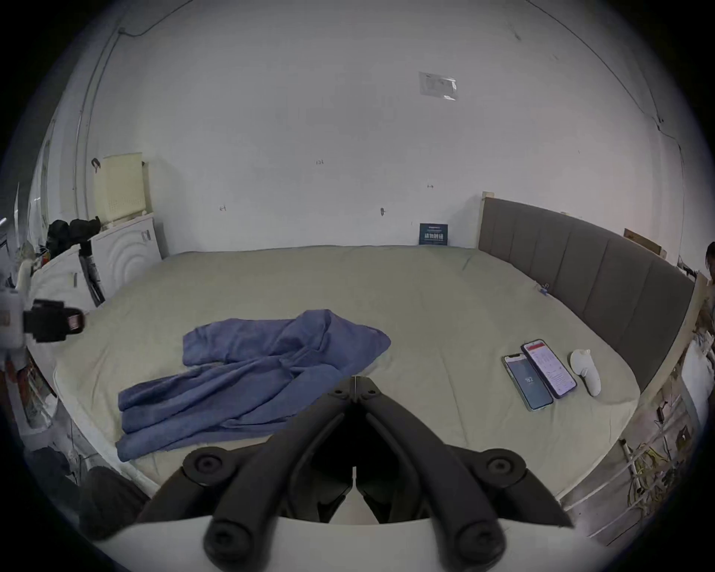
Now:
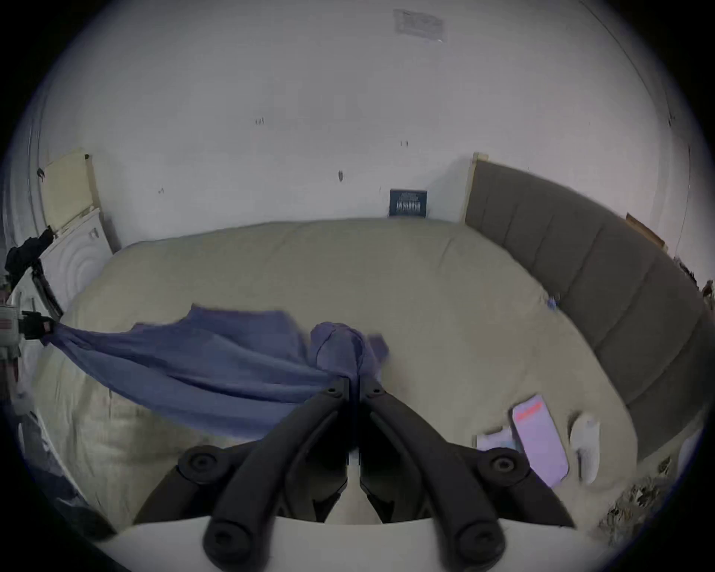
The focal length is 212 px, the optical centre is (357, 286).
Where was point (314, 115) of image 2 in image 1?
[363, 161]
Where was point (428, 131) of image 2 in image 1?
[448, 176]
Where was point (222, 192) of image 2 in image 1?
[282, 216]
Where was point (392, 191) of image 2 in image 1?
[421, 225]
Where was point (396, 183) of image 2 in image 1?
[424, 218]
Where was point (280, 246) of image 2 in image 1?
[341, 260]
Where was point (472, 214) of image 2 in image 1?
[483, 241]
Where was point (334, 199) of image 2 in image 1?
[376, 229]
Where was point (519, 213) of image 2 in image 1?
[517, 235]
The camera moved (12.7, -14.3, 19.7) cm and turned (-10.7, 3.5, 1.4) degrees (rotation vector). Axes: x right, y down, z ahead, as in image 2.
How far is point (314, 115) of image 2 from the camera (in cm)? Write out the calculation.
Same point in image 1: (363, 161)
Lens distortion: too large to triangulate
Depth by eye ≈ 65.7 cm
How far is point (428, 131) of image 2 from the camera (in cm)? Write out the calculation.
Same point in image 1: (448, 176)
Lens distortion: too large to triangulate
Depth by eye ≈ 71.9 cm
